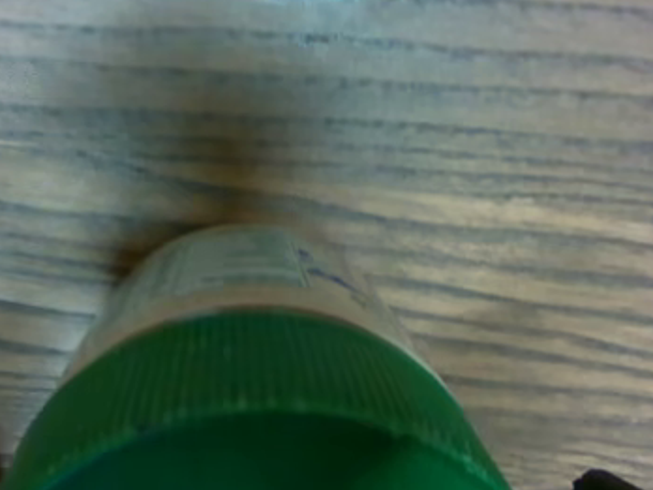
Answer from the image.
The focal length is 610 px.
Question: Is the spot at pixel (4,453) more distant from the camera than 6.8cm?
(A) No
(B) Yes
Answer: (B) Yes

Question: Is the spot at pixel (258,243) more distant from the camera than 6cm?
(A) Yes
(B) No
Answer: (A) Yes

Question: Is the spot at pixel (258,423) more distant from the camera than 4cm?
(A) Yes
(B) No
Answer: (A) Yes

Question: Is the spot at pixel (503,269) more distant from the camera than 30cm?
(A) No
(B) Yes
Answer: (A) No

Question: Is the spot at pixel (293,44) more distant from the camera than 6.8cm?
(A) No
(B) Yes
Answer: (B) Yes

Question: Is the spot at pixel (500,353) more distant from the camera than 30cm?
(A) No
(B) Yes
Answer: (A) No

